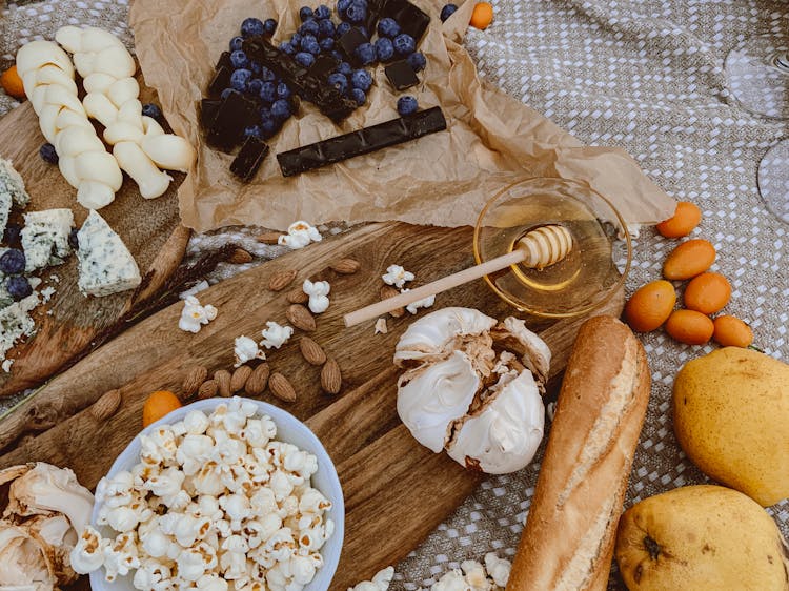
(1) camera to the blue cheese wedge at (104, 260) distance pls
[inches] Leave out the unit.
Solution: 24.4
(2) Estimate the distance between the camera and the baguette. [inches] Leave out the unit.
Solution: 21.8
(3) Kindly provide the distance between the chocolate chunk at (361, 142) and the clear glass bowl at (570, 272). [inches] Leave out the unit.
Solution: 7.0
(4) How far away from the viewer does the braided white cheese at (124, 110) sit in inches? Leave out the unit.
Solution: 26.1
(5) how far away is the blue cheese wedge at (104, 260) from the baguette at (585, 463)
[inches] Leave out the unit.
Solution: 13.4
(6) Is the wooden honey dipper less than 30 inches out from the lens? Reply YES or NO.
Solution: YES.
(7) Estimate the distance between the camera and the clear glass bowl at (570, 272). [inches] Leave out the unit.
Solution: 24.4
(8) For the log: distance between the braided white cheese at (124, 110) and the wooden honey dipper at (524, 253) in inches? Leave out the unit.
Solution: 12.0
